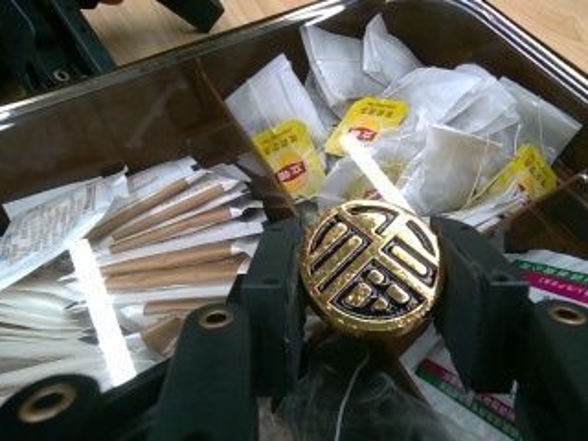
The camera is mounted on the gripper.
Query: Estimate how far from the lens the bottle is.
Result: I can't find the bottle in this picture.
Query: Is the camera more than 18 centimeters away from the surface at column 384, row 237?
Result: No.
Query: How far does the camera sit from the round gold knob?
Result: About 8.8 centimeters from the camera.
